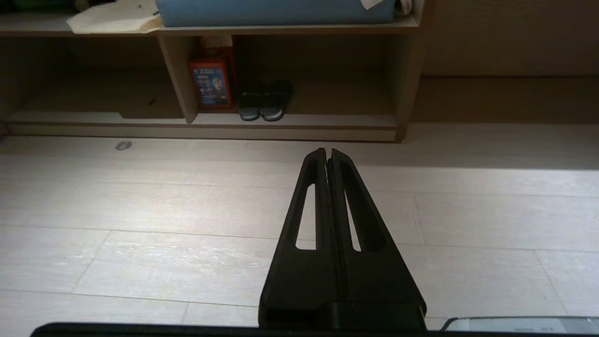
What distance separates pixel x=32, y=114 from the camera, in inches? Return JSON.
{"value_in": 49.3}
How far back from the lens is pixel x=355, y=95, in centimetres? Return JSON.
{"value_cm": 127.0}
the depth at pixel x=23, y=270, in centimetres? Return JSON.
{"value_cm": 82.0}
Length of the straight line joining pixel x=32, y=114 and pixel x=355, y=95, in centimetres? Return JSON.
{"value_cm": 134.7}
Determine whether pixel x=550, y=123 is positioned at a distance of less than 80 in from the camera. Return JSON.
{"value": true}
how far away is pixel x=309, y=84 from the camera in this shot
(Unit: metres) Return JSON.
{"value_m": 1.348}
